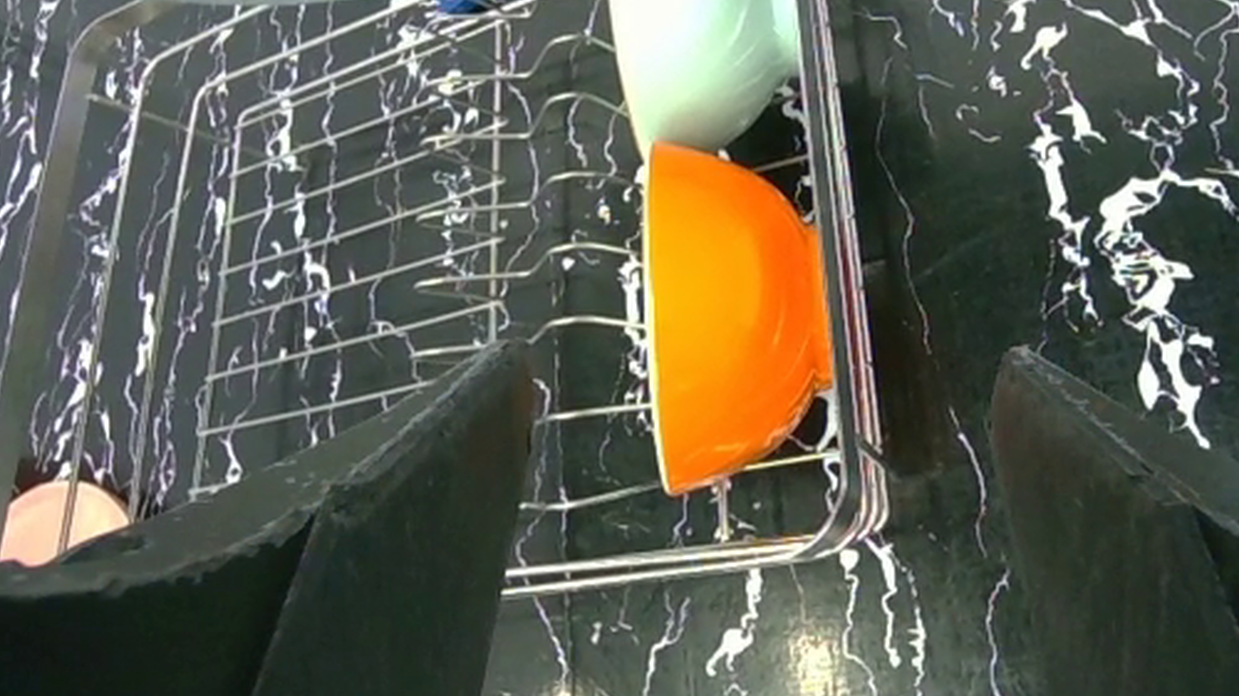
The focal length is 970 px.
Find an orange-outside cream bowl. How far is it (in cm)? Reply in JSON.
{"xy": [734, 283], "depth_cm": 28.8}
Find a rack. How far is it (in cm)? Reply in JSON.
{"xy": [392, 187], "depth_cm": 53.2}
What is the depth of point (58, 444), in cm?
58.9
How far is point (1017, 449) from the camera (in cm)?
13.5
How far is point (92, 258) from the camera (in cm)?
63.3
